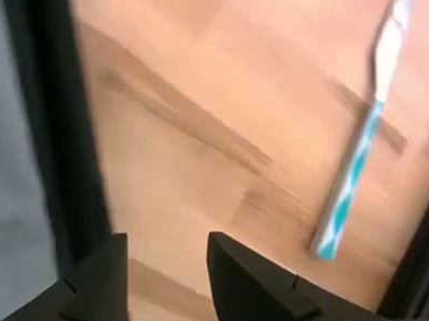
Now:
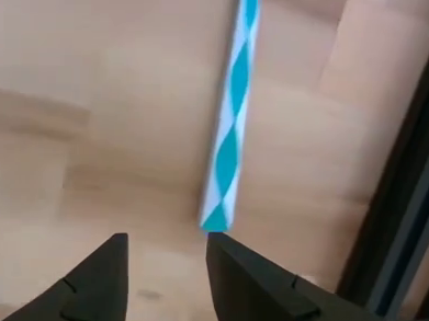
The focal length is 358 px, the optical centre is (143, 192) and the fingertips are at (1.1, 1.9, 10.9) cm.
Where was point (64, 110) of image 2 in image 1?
[259, 153]
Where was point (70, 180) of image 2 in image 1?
[246, 199]
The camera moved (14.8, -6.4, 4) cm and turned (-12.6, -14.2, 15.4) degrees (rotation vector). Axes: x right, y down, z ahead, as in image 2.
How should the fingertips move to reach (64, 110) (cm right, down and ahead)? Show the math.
In image 1: (259, 153)
Lens distortion: small
Without the rotation = (259, 153) rotated by (12.6, 14.2, -15.4) degrees = (349, 11)
Disparity in x = 349 − 64 = 285 px
Pixels from centre = 349 − 143 = 206 px
Depth = (focal length × move right − pixels from centre × move ahead) ÷ disparity = (358 × 14.8 − 206 × 4) ÷ 285 = (5298.4 − 824) ÷ 285 = 4474.4 ÷ 285 = 15.7 cm
Right of the camera = (x − centre x) × depth ÷ focal length = (64 − 143) × 15.7 ÷ 358 = -3.5 cm
Down from the camera = (y − centre y) × depth ÷ focal length = (110 − 192) × 15.7 ÷ 358 = -3.6 cm
Offset = (right, down, depth) − fingertips = (-3.5, -3.6, 15.7) − (1.1, 1.9, 10.9) = (-4.6, -5.5, 4.8) cm
Is that point where the fingertips would close? no
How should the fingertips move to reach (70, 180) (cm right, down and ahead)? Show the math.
In image 1: (246, 199)
Lens distortion: small
Without the rotation = (246, 199) rotated by (12.6, 14.2, -15.4) degrees = (342, 71)
Disparity in x = 342 − 70 = 272 px
Pixels from centre = 342 − 143 = 199 px
Depth = (focal length × move right − pixels from centre × move ahead) ÷ disparity = (358 × 14.8 − 199 × 4) ÷ 272 = (5298.4 − 796) ÷ 272 = 4502.4 ÷ 272 = 16.6 cm
Right of the camera = (x − centre x) × depth ÷ focal length = (70 − 143) × 16.6 ÷ 358 = -3.4 cm
Down from the camera = (y − centre y) × depth ÷ focal length = (180 − 192) × 16.6 ÷ 358 = -0.6 cm
Offset = (right, down, depth) − fingertips = (-3.4, -0.6, 16.6) − (1.1, 1.9, 10.9) = (-4.5, -2.5, 5.7) cm
Is that point where the fingertips would close? no
